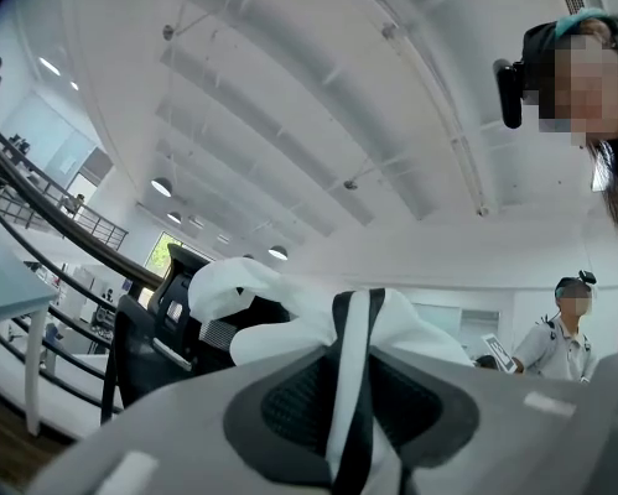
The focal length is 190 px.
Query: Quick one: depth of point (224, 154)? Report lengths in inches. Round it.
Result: That's 159 in.
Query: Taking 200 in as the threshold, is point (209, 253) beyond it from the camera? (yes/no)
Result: yes
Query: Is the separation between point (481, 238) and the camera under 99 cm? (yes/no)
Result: no
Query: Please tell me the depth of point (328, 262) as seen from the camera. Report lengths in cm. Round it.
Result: Approximately 478 cm.
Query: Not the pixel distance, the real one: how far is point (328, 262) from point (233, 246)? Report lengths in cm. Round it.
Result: 400 cm or so.
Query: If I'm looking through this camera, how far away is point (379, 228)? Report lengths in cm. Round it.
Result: 392 cm from the camera.
